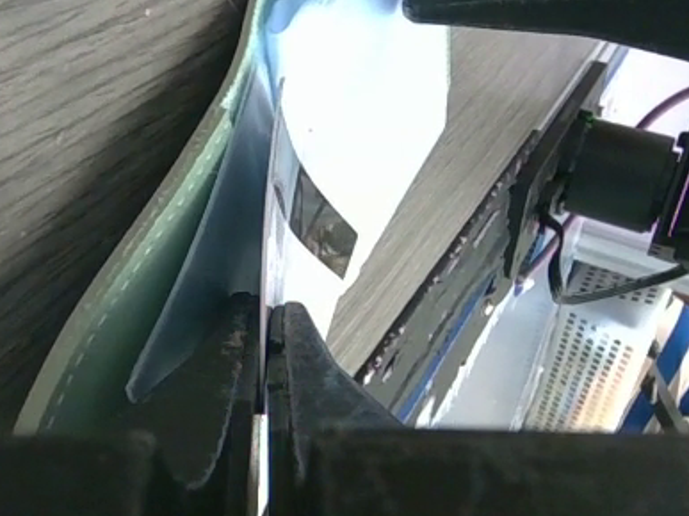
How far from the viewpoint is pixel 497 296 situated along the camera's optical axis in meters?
0.466

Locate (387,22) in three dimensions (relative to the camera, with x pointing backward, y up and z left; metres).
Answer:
(-0.169, 0.052, -0.009)

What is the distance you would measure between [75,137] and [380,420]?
57 mm

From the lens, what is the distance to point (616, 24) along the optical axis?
0.444 ft

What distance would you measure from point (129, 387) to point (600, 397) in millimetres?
916

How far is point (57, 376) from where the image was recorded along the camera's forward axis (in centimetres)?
11.0

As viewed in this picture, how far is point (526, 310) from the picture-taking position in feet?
2.074

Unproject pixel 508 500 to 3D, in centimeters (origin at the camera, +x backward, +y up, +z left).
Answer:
(-3.3, -1.0, -0.7)

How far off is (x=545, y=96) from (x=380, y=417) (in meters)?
0.376

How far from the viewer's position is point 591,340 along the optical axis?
0.918 m

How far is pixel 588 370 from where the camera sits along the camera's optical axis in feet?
3.106

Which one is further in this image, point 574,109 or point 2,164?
point 574,109

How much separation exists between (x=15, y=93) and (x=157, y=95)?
0.096 feet

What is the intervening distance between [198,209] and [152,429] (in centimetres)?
5.0

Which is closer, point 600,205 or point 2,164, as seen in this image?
point 2,164

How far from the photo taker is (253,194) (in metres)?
0.132

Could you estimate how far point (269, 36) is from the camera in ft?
0.432

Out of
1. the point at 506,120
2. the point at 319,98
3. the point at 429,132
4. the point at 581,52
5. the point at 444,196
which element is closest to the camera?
the point at 319,98

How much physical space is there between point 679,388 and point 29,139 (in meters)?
1.673

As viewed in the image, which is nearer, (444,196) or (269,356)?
(269,356)

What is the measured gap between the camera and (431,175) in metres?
0.274

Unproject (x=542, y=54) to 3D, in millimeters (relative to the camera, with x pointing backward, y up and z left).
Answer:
(-385, 101, -97)

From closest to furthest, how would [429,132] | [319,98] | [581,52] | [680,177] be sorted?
[319,98], [429,132], [680,177], [581,52]
